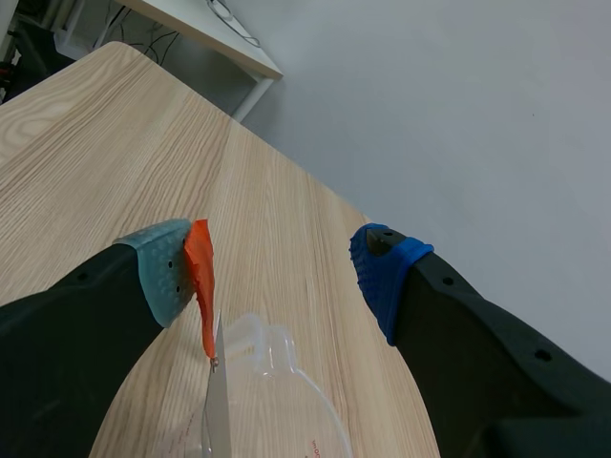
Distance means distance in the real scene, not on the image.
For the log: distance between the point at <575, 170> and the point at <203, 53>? Approximately 45.0 inches.
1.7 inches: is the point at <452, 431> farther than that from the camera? Yes.
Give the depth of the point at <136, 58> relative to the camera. Approximately 21.3 inches.
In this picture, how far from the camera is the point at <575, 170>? Approximately 31.5 inches.
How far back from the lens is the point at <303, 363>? Approximately 14.2 inches.
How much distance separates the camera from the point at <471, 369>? Approximately 3.2 inches.
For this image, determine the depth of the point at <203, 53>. Approximately 49.5 inches.
